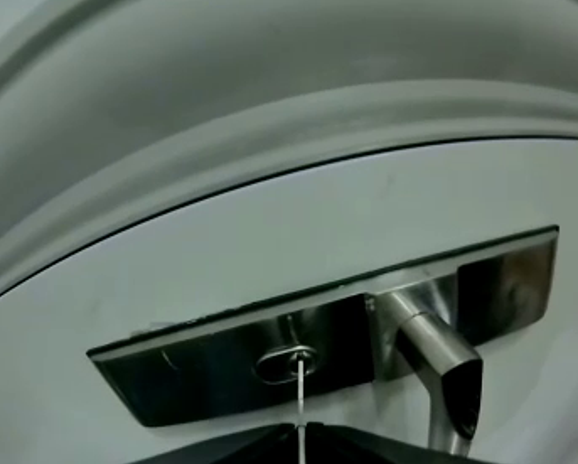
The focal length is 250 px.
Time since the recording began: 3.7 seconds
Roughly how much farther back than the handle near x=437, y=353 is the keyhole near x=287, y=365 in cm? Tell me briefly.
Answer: Depth difference is 3.4 centimetres.
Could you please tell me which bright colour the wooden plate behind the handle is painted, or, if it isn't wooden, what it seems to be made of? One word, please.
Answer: Metal
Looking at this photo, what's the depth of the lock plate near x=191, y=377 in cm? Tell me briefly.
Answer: The depth is 12.2 centimetres.
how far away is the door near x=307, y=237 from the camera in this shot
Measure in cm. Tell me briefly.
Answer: Depth: 12.5 centimetres.
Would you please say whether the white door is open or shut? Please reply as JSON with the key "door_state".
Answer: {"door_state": "shut"}
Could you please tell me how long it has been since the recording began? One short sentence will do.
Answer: It has been 3.7 seconds since the recording began.
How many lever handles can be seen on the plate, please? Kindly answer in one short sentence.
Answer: There is one lever handle on the plate.
